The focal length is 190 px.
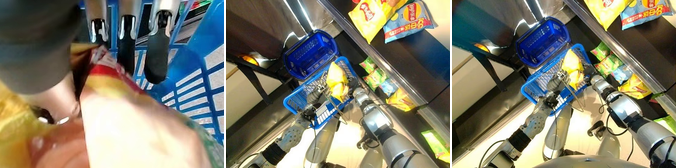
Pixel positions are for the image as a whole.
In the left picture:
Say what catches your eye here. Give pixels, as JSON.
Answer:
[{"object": "bag", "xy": [142, 153]}]

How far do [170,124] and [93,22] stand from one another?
85mm

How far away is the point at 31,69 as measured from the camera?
7.5 centimetres

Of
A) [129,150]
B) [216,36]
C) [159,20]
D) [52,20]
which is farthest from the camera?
[216,36]

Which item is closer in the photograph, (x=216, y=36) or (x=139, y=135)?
(x=139, y=135)

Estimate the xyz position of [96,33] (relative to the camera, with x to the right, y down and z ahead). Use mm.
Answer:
(-11, -37, 138)

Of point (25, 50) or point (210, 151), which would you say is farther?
point (210, 151)

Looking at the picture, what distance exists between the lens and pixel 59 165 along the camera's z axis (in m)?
0.091

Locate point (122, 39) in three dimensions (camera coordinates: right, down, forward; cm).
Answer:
(0.7, -3.2, 13.7)

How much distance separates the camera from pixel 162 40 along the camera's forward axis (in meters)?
0.129

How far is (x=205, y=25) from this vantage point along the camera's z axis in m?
0.204

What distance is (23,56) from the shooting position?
0.068 m

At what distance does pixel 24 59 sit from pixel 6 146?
0.054m

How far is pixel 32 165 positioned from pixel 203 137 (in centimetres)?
8.5

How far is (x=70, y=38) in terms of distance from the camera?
0.242 ft

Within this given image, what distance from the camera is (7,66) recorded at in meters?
0.069

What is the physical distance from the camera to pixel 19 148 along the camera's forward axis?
96 millimetres
